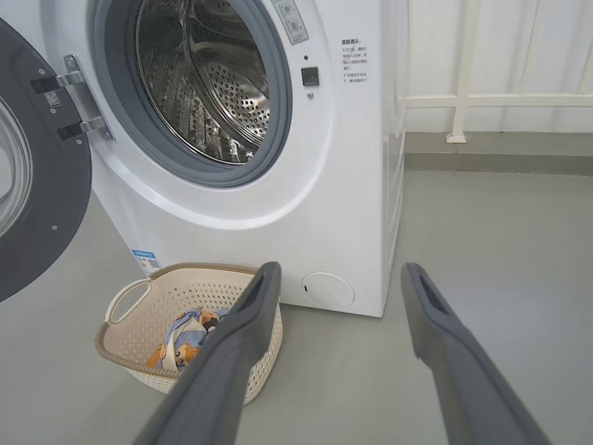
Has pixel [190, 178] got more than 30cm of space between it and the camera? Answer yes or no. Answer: yes
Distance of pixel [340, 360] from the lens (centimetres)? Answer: Somewhere near 53.3cm.
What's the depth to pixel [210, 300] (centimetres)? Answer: Its depth is about 65.3cm.
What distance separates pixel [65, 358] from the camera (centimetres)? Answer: Looks like 66.7cm.
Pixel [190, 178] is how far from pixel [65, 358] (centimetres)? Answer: That's roughly 47.3cm.
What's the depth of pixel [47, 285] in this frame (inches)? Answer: Estimated at 35.2in.
